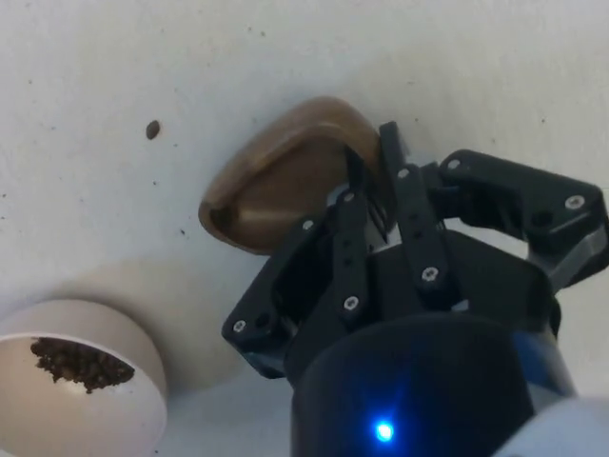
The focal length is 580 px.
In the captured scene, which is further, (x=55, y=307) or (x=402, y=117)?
(x=55, y=307)

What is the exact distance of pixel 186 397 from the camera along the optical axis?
40.8cm

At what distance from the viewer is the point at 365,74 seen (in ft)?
0.910

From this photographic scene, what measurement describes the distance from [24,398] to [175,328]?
0.334 feet

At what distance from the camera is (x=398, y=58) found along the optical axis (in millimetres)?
273

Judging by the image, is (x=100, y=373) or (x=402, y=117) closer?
(x=402, y=117)

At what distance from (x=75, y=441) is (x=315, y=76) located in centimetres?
26.9

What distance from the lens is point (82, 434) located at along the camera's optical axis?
1.214ft

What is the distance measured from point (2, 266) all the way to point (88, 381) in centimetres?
9.2

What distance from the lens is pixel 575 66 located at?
0.276 metres

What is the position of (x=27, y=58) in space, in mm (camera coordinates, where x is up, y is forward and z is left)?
(84, 271, 130)

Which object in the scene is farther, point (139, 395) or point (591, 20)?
point (139, 395)

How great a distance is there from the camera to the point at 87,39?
0.267m

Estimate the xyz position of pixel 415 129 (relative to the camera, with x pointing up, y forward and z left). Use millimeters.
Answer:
(55, 294, -55)

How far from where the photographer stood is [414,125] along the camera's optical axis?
0.959ft

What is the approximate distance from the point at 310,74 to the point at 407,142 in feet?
0.201

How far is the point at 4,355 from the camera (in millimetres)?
351
